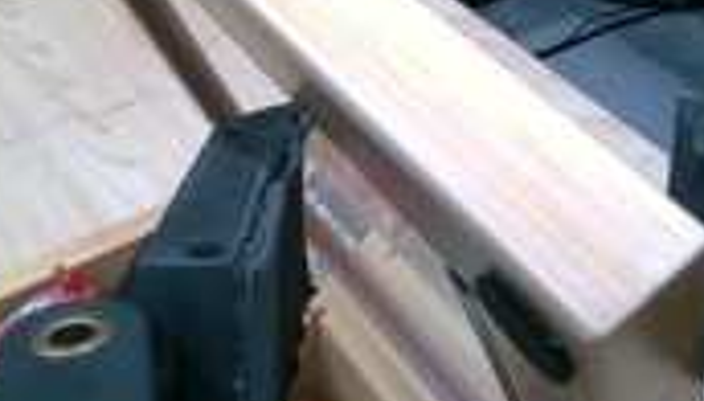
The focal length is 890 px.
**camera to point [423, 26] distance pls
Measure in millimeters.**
Its depth is about 89 mm.

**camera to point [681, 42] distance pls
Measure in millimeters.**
Its depth is about 1621 mm.

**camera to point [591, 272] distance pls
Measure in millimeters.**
Its depth is about 68 mm.

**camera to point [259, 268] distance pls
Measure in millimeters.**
Its depth is about 77 mm.

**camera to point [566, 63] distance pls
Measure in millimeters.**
Its depth is about 1574 mm.

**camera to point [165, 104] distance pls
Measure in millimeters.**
Its depth is about 513 mm.

